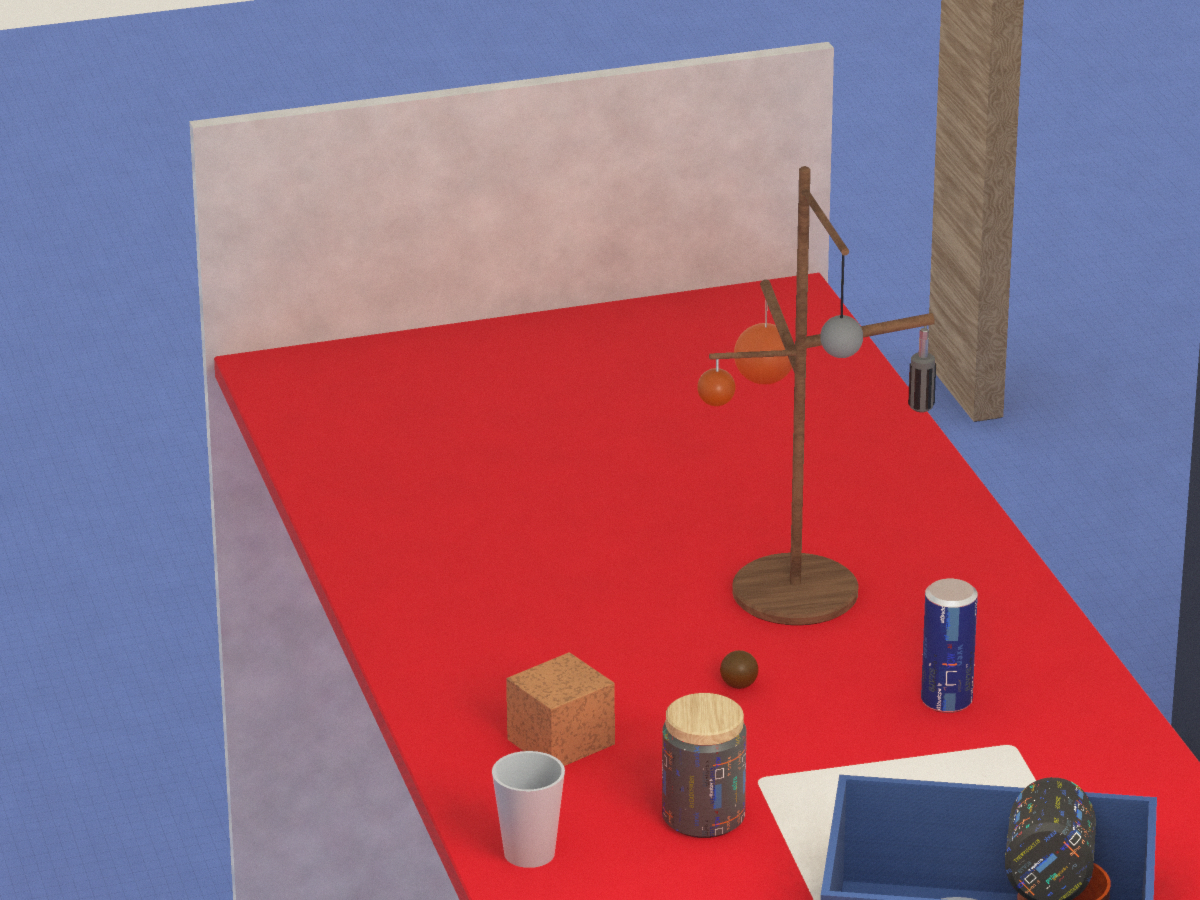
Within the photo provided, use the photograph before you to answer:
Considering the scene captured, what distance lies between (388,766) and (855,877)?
4.640 ft

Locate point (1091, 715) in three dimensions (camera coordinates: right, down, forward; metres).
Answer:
(0.504, 0.272, 4.261)

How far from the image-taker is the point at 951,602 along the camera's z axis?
13.780 feet

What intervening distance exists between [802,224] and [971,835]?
68.5 centimetres

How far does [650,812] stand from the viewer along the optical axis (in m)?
4.108

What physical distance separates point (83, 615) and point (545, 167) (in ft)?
5.045

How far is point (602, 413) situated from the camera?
15.855 ft

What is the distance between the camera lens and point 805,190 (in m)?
4.231

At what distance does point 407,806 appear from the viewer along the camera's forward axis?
534.9 cm

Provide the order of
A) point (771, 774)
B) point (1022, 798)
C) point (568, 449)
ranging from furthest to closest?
point (568, 449)
point (771, 774)
point (1022, 798)

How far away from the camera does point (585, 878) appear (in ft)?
13.153

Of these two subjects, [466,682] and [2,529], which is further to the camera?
[2,529]

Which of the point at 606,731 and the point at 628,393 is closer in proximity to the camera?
the point at 606,731

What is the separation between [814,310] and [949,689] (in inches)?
36.19

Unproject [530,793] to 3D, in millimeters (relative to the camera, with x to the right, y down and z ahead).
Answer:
(-66, 328, 3971)

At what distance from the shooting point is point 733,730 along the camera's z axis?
4.019 meters

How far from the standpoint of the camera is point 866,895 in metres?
3.775
